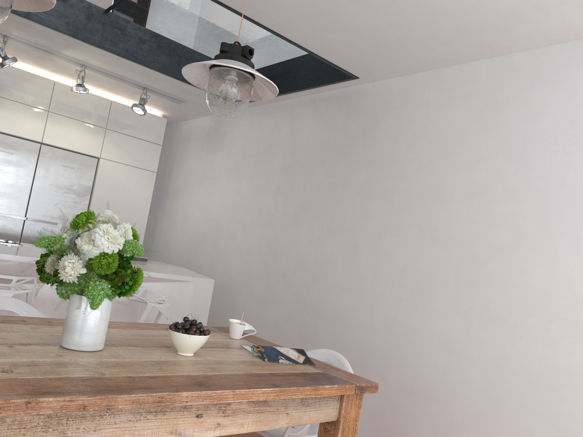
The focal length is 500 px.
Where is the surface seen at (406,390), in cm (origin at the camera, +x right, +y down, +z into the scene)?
(69, 103, 303)

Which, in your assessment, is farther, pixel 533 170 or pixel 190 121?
pixel 190 121

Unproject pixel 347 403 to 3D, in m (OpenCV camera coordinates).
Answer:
(0.20, 0.65, 1.77)

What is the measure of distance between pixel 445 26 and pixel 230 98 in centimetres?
151

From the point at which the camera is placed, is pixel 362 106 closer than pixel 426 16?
No

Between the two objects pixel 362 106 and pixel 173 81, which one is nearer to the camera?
pixel 362 106

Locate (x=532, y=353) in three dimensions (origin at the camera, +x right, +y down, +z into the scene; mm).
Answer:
(1206, 675, 2530)

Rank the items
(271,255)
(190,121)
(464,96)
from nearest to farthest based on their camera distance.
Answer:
(464,96) → (271,255) → (190,121)

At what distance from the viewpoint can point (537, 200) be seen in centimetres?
265

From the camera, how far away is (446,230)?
302 cm

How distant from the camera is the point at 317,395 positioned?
162 centimetres

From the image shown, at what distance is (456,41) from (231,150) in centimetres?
264

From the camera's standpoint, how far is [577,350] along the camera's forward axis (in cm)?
238

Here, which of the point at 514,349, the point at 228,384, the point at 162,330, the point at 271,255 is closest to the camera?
the point at 228,384

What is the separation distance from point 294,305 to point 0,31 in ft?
10.3

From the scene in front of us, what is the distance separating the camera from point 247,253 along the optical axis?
14.7 ft

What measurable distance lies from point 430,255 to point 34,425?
2.42m

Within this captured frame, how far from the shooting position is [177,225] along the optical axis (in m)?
5.54

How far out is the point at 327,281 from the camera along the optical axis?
3.69m

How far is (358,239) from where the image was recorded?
3.53 metres

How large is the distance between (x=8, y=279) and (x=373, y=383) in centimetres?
237

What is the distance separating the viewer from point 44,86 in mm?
4821

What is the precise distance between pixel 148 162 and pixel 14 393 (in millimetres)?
4653
